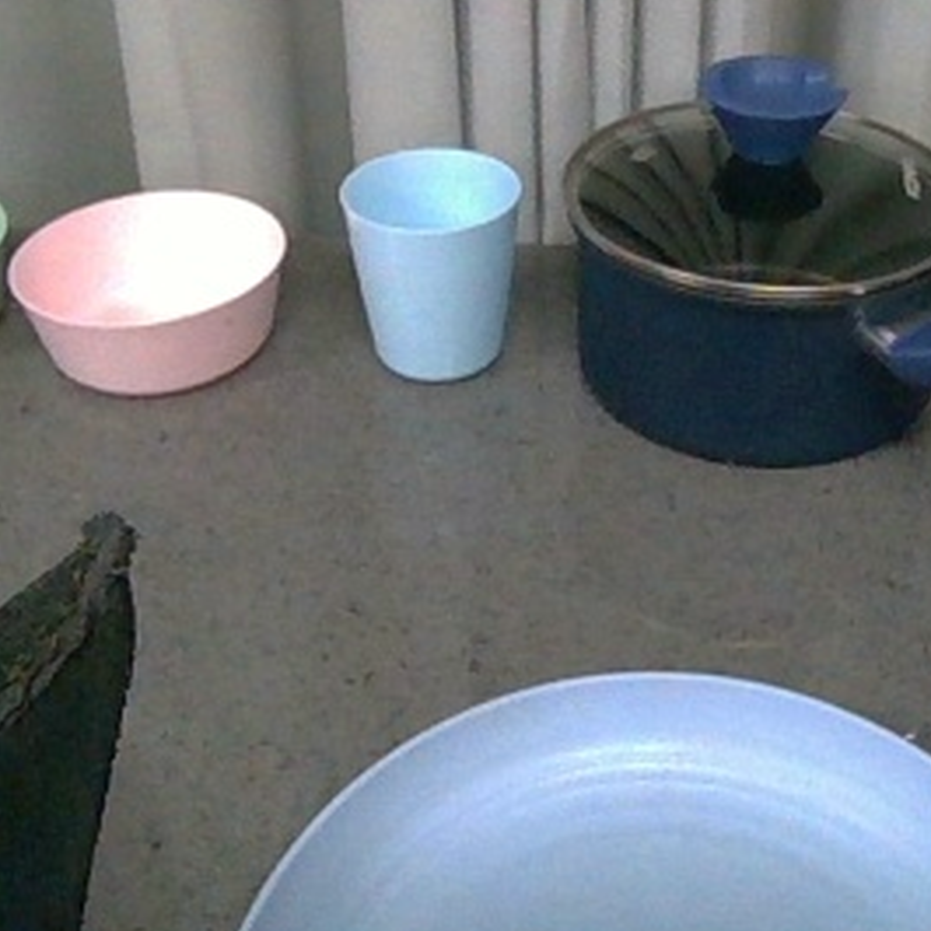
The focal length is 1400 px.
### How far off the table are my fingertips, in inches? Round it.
roughly 11 inches

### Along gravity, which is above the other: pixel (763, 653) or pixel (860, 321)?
pixel (860, 321)

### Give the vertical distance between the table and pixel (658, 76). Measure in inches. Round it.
roughly 4 inches

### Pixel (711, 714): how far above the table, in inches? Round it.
roughly 1 inch

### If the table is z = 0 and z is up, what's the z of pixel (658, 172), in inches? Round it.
roughly 3 inches

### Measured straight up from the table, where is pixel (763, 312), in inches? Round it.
roughly 3 inches

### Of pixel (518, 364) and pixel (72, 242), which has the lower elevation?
pixel (518, 364)

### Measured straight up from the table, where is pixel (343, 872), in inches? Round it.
roughly 1 inch

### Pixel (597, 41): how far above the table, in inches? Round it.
roughly 4 inches

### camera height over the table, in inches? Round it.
roughly 13 inches

